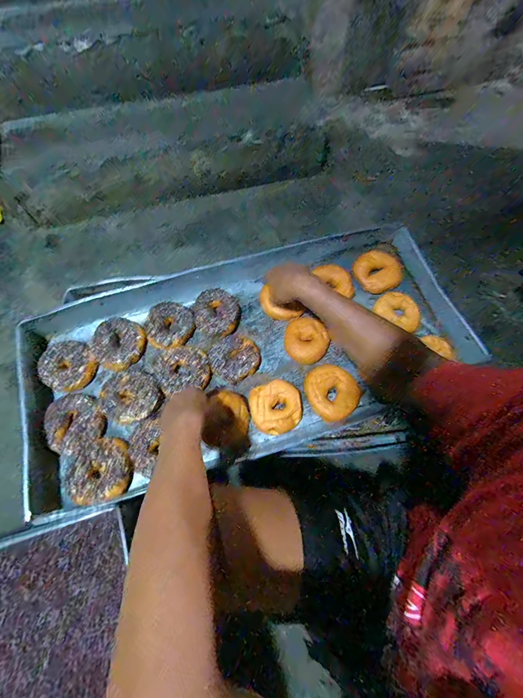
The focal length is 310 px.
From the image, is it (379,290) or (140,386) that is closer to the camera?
(140,386)

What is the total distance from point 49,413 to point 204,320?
322 mm

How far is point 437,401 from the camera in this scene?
47.6 centimetres

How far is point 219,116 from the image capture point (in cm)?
61.6

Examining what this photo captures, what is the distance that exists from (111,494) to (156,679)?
368mm

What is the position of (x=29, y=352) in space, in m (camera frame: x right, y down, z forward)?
(-0.428, 0.006, 0.575)

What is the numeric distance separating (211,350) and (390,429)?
0.350m

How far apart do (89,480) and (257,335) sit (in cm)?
39.2

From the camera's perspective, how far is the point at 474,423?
445 mm

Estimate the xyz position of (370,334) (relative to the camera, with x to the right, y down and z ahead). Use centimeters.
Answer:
(17.9, -2.4, 51.2)

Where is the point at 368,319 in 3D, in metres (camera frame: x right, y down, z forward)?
(0.173, -0.048, 0.505)

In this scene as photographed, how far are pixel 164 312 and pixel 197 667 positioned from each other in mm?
540

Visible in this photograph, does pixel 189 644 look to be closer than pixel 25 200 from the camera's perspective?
Yes

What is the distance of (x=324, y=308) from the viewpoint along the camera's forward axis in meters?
0.529

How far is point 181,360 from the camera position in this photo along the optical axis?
610 millimetres

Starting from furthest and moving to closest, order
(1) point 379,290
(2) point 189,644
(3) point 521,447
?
(1) point 379,290, (3) point 521,447, (2) point 189,644

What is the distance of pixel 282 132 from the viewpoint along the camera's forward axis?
0.571m

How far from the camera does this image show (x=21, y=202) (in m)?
1.028

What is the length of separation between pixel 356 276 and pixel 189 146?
50.2cm

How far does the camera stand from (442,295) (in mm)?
647

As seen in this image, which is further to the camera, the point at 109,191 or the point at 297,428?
the point at 109,191

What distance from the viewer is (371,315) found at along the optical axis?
50.5 centimetres

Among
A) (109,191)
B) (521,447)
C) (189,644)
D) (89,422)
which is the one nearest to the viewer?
(189,644)
